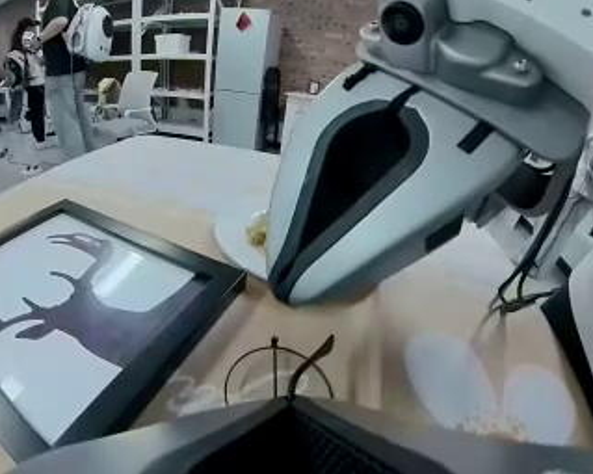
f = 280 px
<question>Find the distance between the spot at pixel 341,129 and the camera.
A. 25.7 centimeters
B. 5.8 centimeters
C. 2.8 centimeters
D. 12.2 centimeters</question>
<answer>D</answer>
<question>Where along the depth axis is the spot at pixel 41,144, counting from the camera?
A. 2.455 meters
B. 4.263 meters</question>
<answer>A</answer>
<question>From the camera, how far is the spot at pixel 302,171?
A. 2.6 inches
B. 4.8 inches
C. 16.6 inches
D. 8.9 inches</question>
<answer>B</answer>
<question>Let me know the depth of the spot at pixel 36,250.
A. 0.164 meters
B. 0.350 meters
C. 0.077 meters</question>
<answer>A</answer>
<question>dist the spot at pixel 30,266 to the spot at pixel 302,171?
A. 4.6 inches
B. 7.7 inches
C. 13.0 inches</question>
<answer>B</answer>
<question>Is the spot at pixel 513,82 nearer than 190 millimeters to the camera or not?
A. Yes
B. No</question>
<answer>A</answer>
